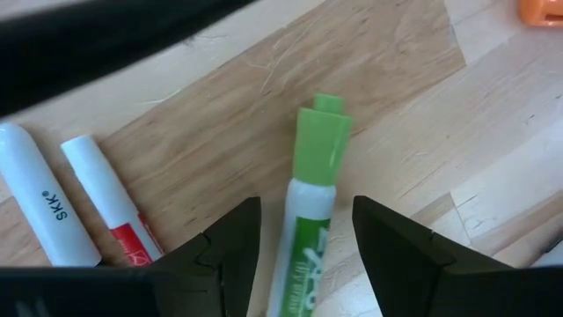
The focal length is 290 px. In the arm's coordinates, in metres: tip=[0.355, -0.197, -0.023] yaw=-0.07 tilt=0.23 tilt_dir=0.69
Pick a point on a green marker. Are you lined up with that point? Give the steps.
Green marker: pixel (310, 207)
Going straight down, the gripper lands at: (309, 210)
Offset right in the image ~ -0.006 m
Offset up in the image ~ 0.011 m
Image right, in the arm's axes = (cos(yaw), sin(yaw)) = (cos(-0.07), sin(-0.07)) = (0.998, -0.070)
Image up, in the arm's axes = (-sin(yaw), cos(yaw)) = (0.070, 0.998)
Move = offset right * image right + offset up * image up = -0.006 * (0.998, -0.070) + 0.011 * (0.070, 0.998) = (-0.005, 0.011) m
New position = tip + move = (0.355, -0.197) + (-0.005, 0.011) = (0.350, -0.186) m
Length of the move = sqrt((-0.005)**2 + 0.011**2) = 0.012 m
Lined up (within 0.02 m)? 0.012 < 0.02, so yes
